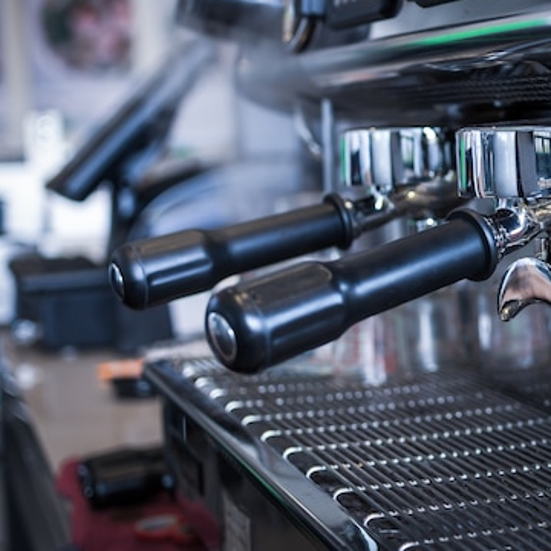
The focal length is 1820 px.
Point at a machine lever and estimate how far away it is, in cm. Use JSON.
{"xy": [343, 293], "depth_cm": 74.6}
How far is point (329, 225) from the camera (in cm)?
92.9
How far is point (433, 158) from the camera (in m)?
0.94
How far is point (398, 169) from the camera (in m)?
0.94
